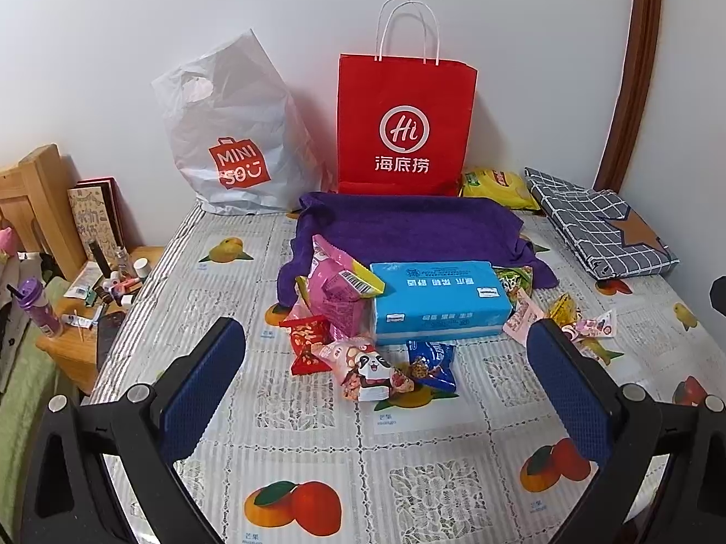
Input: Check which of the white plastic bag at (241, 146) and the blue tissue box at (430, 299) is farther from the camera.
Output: white plastic bag
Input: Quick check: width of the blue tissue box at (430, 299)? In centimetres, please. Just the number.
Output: 9.2
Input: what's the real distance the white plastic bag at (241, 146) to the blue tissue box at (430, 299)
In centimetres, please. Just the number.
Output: 37.4
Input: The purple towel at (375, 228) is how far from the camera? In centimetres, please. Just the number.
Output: 56.6
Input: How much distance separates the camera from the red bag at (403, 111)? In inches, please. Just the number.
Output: 21.3
